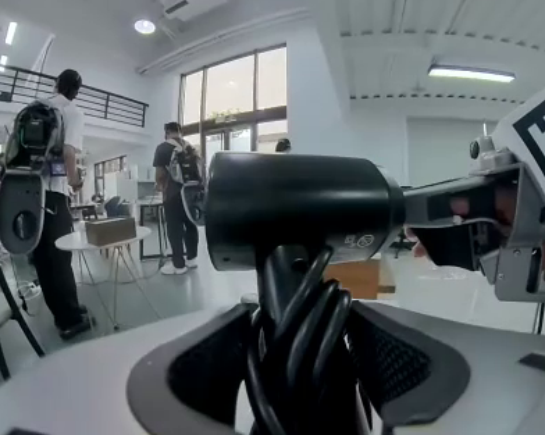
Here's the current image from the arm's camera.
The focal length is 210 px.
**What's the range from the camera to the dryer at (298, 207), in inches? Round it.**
4

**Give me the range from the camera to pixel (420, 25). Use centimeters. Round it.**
131

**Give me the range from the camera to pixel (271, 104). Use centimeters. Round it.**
415

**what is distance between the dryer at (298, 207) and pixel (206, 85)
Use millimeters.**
5899

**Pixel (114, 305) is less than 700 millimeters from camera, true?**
no

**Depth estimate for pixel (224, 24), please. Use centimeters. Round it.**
358

